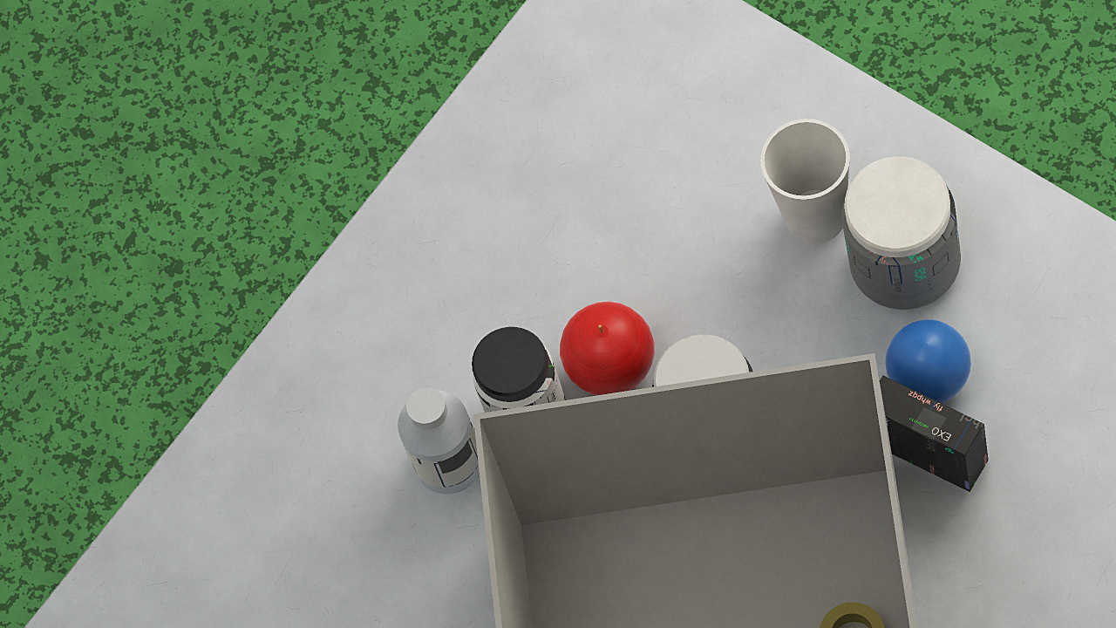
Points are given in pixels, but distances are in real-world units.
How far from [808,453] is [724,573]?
11.7 centimetres

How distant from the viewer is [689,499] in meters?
3.359

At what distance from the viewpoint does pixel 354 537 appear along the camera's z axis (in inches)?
133.40

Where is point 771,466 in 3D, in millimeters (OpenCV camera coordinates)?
(165, 118, 3315)

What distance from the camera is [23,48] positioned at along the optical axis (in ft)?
14.148

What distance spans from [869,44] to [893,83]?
49 millimetres

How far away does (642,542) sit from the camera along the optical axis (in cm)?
335.1

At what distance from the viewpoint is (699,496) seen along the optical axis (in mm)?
3356

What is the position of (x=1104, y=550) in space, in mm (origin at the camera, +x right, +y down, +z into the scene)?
(420, 182, 3300)

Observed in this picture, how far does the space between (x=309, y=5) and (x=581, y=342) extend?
3.352ft

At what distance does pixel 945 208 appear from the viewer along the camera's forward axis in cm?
331.5

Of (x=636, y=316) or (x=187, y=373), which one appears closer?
(x=636, y=316)

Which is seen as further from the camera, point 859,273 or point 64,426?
point 64,426

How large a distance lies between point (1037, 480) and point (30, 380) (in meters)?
1.214

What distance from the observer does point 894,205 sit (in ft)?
10.898

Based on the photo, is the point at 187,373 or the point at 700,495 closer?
the point at 700,495

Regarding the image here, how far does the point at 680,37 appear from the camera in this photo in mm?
3532
